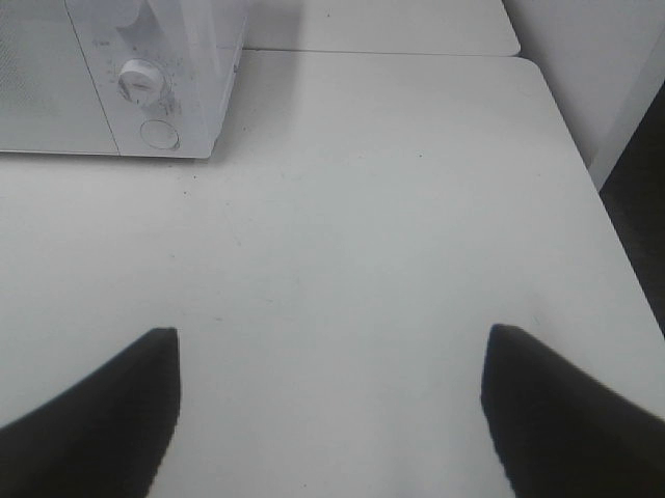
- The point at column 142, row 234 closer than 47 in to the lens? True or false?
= True.
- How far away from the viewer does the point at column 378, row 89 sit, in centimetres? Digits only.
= 65
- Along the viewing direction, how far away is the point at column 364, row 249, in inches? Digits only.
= 19
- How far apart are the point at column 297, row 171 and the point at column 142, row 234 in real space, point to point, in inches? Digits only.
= 7
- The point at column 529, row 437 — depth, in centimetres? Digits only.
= 10
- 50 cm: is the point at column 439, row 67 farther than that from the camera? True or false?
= True.
